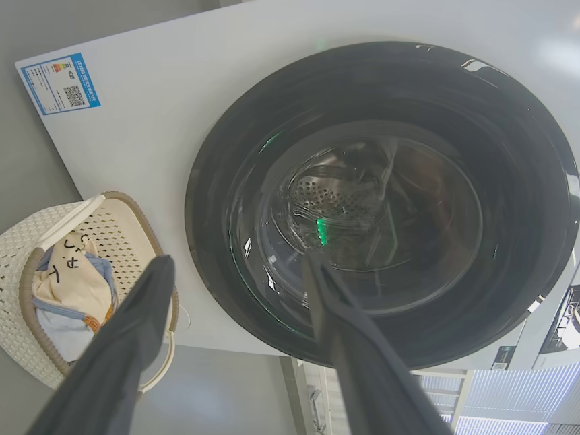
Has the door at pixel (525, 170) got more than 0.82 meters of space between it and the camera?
no

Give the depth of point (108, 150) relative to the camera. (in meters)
0.431 meters

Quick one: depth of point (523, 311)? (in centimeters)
45.2 centimeters

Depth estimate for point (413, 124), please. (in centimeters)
36.4 centimeters

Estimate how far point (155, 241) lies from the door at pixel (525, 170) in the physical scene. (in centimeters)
47.8 centimeters

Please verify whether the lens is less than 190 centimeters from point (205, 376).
yes

